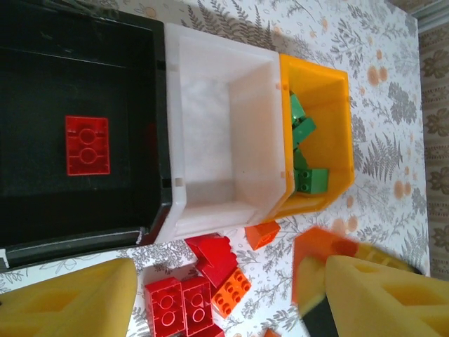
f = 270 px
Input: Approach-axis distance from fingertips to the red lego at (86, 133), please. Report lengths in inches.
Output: 5.7 inches.
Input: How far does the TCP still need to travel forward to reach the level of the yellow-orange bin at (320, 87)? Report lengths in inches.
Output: 11.6 inches.
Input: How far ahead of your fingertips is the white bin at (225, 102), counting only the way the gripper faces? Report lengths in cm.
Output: 26.1 centimeters.
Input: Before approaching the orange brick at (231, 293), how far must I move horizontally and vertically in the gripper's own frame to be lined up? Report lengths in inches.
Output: Right 0.1 inches and down 7.3 inches.
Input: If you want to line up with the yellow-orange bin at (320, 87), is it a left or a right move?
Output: Right.
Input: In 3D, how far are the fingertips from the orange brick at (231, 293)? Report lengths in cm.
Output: 23.4 centimeters.
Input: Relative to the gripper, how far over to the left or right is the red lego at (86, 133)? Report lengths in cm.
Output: Left 11.8 centimeters.
